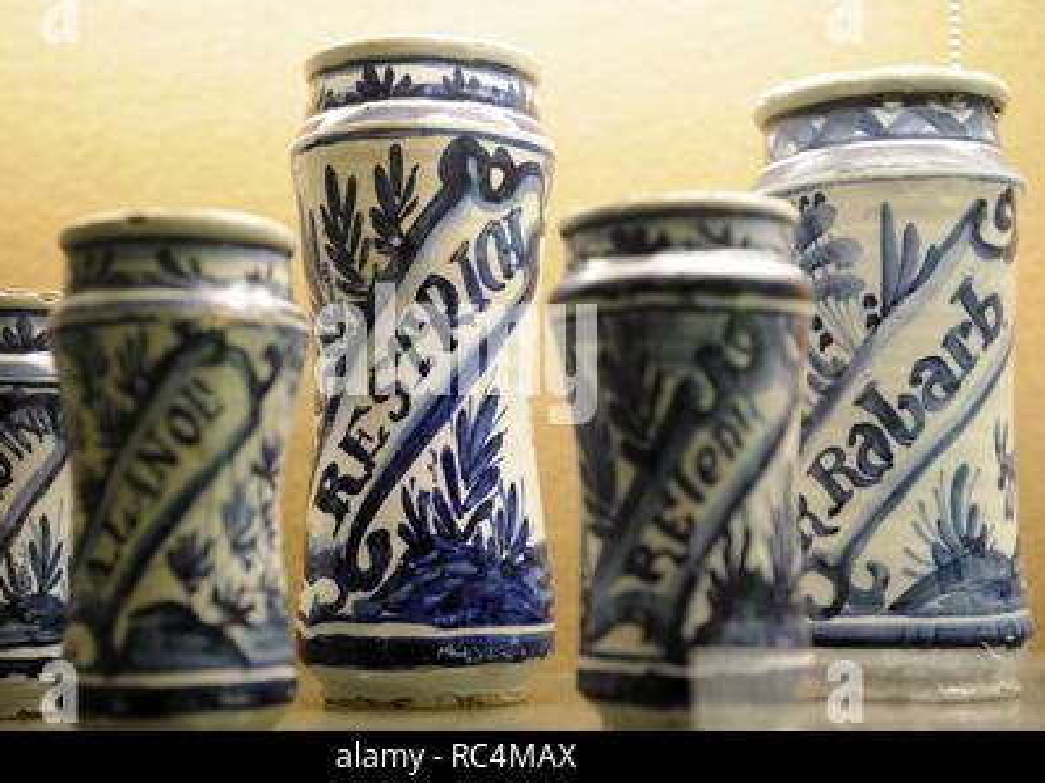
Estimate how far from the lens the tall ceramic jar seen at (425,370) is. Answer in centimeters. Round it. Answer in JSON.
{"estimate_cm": 130}
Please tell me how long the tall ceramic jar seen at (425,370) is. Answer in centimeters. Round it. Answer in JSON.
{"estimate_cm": 28}
